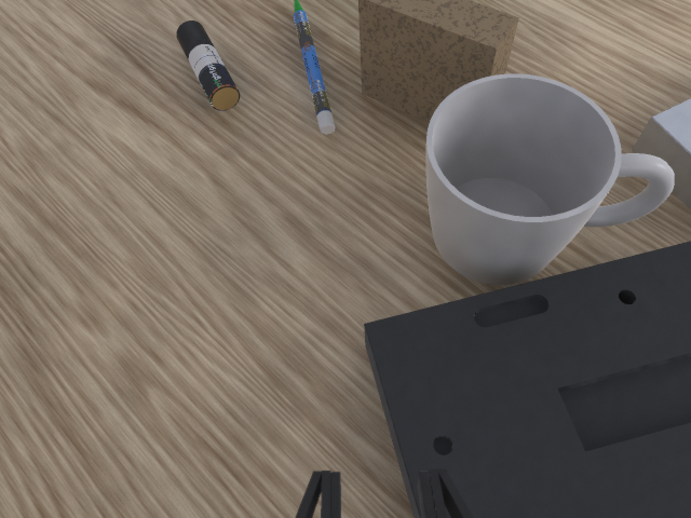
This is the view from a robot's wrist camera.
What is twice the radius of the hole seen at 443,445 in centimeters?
0.7
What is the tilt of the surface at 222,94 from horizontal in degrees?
89
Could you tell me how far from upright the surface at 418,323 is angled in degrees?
90
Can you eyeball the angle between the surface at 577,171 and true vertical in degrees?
6
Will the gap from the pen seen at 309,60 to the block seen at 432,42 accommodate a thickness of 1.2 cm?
Yes
